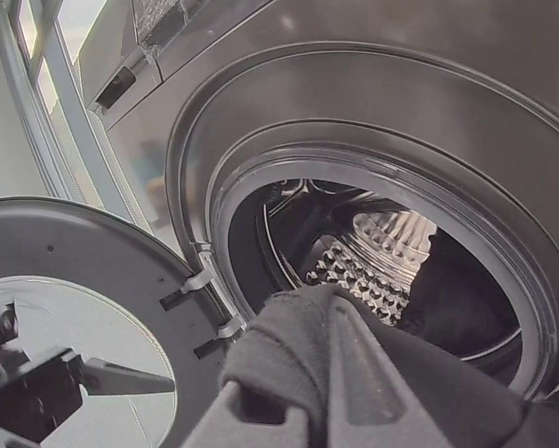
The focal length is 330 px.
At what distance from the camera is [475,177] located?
0.505ft

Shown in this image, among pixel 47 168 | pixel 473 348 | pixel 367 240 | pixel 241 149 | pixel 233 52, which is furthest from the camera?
pixel 47 168

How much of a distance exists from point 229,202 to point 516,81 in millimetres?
241

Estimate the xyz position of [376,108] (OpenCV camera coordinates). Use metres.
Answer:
(0.052, -0.060, 0.163)

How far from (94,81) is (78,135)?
2337 mm

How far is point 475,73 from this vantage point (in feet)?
0.39

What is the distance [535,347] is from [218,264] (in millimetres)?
312

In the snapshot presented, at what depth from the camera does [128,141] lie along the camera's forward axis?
36.7 cm

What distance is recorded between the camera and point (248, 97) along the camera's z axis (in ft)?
0.70

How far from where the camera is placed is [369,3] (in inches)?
4.97

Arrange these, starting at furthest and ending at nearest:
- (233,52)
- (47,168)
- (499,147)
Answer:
(47,168) > (233,52) > (499,147)

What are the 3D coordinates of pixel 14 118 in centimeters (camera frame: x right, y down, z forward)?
(-277.6, -88.8, 280.3)

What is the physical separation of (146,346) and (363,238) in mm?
408

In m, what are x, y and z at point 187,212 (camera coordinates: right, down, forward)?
(-0.102, -0.010, 0.366)

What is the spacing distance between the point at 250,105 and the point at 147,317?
280 millimetres

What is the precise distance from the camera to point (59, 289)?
0.34m

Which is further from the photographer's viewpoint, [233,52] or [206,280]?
[206,280]

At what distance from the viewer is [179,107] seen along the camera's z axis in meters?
0.27

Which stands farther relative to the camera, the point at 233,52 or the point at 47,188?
the point at 47,188

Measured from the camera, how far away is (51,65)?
6.698 ft

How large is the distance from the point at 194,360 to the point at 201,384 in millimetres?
37

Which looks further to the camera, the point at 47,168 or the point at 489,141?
the point at 47,168

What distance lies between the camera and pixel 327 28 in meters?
0.15
